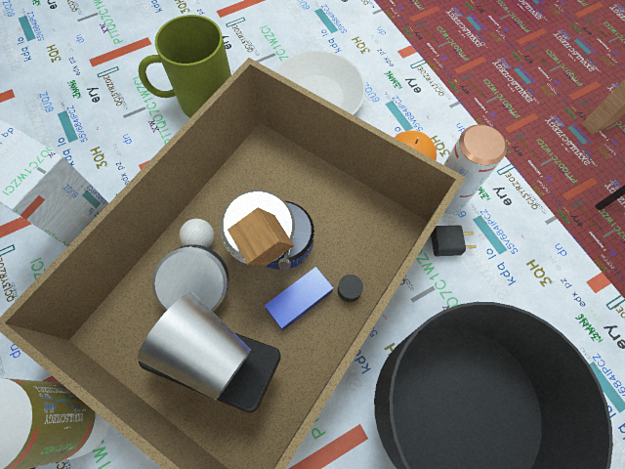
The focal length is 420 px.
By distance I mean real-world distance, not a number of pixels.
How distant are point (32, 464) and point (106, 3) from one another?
699mm

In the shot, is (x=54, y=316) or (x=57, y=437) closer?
(x=57, y=437)

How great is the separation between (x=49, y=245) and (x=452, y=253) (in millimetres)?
528

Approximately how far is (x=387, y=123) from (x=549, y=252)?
0.944 feet

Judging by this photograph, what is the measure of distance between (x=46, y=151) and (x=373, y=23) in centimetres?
54.9

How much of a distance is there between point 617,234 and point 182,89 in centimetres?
169.6

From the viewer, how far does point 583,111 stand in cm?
181.4

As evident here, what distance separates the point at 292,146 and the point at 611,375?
1.641ft

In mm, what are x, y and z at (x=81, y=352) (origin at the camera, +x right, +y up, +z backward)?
(-272, -139, -499)

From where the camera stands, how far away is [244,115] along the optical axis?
22.85 inches

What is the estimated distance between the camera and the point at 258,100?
581 millimetres

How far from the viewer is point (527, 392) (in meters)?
0.494

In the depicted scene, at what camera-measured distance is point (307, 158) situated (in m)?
0.609

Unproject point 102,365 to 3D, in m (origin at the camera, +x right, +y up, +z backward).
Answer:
(-0.249, -0.155, -0.501)

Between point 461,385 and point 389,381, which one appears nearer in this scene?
point 389,381

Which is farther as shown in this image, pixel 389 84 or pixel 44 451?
pixel 389 84

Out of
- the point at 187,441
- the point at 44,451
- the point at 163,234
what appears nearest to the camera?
the point at 44,451

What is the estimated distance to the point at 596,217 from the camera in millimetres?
1629

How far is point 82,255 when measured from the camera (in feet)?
1.465

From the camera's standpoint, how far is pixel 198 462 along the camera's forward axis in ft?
1.347

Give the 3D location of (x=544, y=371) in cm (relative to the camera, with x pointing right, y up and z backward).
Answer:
(25.5, -15.1, -46.7)

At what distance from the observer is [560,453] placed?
43.5 cm

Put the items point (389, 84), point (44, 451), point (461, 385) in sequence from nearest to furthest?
point (44, 451)
point (461, 385)
point (389, 84)
